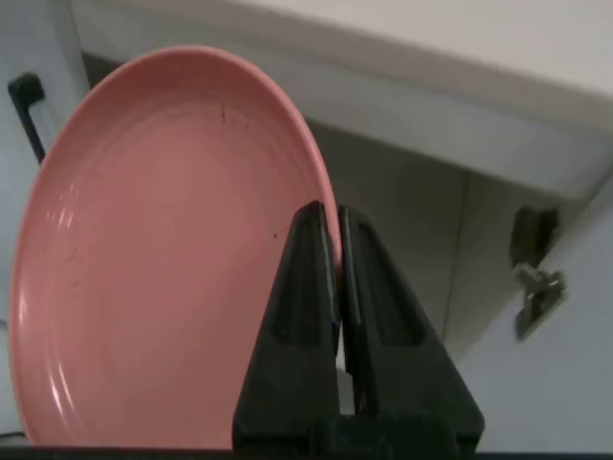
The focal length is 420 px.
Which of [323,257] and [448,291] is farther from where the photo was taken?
[448,291]

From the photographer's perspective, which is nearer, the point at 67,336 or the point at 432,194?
the point at 67,336

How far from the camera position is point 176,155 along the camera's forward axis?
0.167m

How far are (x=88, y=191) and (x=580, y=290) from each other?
25.5 centimetres

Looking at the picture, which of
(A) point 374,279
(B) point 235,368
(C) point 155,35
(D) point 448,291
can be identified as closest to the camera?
(A) point 374,279

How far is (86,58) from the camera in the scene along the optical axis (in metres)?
0.269

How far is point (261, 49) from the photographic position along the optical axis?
211 millimetres

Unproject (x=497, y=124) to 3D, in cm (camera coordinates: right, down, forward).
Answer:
(9.0, -5.0, 19.8)

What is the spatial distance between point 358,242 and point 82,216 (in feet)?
0.457

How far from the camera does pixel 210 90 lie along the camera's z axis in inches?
6.07

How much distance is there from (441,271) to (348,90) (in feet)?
1.488

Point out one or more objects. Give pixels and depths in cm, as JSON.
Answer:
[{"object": "pink plate", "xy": [150, 256], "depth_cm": 17.2}]

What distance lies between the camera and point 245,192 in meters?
0.152

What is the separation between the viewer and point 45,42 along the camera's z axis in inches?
10.66

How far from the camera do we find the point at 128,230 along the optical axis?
6.97 inches

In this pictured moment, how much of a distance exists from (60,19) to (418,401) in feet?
0.955

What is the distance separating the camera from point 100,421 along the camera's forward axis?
0.543 ft

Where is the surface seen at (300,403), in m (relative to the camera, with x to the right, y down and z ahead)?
(-0.001, 0.028, 0.068)
